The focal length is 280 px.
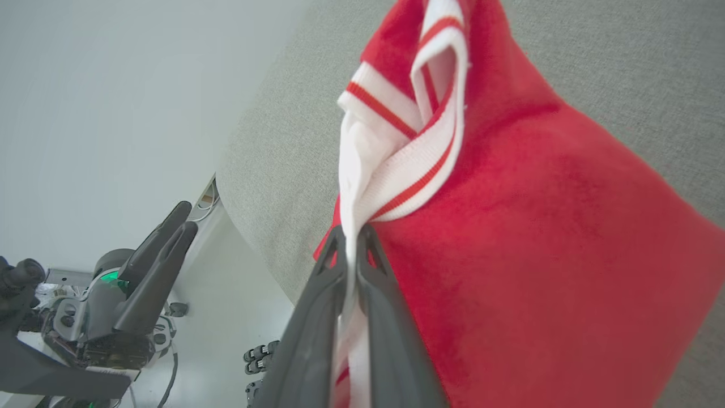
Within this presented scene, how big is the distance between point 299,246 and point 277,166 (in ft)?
0.367

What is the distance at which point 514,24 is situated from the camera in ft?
0.704

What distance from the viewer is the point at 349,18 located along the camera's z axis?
343mm

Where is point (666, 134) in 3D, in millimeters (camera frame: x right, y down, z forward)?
(172, -38, 146)

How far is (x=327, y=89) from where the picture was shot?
0.324 metres

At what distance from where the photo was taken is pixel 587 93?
0.173 m

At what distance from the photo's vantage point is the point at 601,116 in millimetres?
166

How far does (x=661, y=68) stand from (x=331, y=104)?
0.876 ft

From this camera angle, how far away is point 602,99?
168 millimetres

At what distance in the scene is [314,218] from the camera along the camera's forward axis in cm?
28.9

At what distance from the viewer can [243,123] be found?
1.436 ft

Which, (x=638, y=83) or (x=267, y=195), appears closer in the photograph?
(x=638, y=83)

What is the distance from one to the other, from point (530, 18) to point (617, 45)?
66 millimetres

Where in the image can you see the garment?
[538,226]

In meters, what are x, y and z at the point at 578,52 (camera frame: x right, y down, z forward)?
(0.150, -0.103, 0.183)

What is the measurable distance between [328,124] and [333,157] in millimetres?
45

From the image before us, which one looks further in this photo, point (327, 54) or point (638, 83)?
point (327, 54)

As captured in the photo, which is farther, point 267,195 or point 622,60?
point 267,195
